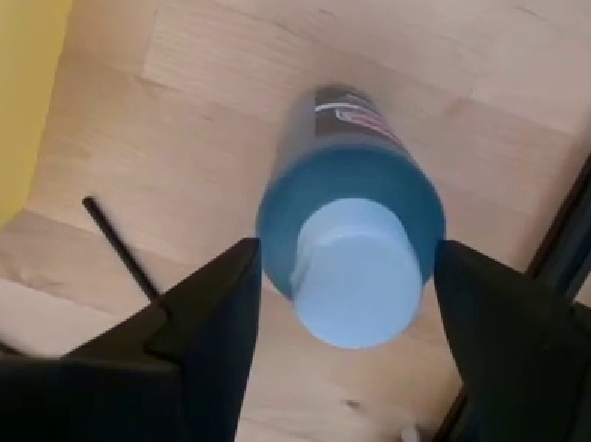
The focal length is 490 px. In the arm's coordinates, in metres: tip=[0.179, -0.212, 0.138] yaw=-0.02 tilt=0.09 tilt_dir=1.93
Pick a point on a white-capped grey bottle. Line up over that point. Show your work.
White-capped grey bottle: at (351, 212)
Going straight down, the gripper lands at: (355, 260)
Error right in the image ≈ -0.001 m
Error up in the image ≈ 0.012 m
Image right, in the arm's axes = (cos(yaw), sin(yaw)) = (cos(-0.02), sin(-0.02)) = (1.000, -0.020)
Image up, in the arm's axes = (-sin(yaw), cos(yaw)) = (0.020, 1.000)
Move = error right × image right + error up × image up = -0.001 × (1.000, -0.020) + 0.012 × (0.020, 1.000) = (-0.001, 0.012) m
Target = tip + move = (0.179, -0.212) + (-0.001, 0.012) = (0.178, -0.200) m
Distance to move = √((-0.001)² + 0.012²) = 0.012 m
Lined up already (within 0.02 m)? 0.012 < 0.02, so yes
